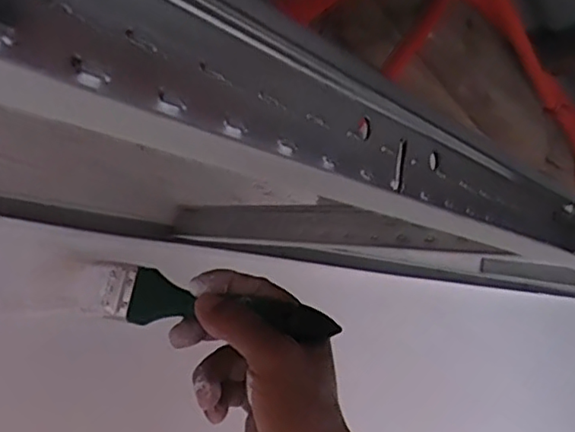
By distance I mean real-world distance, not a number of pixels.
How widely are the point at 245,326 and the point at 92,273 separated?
0.12 m

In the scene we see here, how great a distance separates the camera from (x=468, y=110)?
766 millimetres

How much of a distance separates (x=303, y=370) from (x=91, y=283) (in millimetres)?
157

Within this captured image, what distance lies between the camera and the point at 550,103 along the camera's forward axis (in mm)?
897

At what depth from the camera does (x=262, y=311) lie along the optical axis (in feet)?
1.15

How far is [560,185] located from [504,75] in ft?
0.77

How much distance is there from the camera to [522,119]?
2.808ft

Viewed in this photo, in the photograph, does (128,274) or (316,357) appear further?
(128,274)

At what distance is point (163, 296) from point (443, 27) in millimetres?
463

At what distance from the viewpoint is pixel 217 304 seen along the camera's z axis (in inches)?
13.71

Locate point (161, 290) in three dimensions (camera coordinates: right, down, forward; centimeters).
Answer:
(-8.0, 4.7, 38.0)

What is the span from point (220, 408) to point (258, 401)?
49 millimetres

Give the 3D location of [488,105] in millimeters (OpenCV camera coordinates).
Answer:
(264, -145, 779)

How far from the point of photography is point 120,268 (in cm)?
38.9

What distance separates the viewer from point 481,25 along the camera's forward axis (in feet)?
2.42

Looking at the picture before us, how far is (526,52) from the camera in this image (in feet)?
2.57

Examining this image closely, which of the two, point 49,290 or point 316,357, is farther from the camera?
point 49,290

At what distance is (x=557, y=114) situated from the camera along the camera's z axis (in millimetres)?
907

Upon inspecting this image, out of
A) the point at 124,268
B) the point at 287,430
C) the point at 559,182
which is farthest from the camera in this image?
the point at 559,182

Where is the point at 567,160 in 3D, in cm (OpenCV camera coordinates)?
(47.3, -9.5, 100.6)

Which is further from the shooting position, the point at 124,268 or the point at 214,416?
the point at 124,268

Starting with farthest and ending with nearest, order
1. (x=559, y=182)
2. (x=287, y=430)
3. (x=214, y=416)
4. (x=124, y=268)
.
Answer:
1. (x=559, y=182)
2. (x=124, y=268)
3. (x=214, y=416)
4. (x=287, y=430)

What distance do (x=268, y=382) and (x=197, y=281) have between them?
0.08m
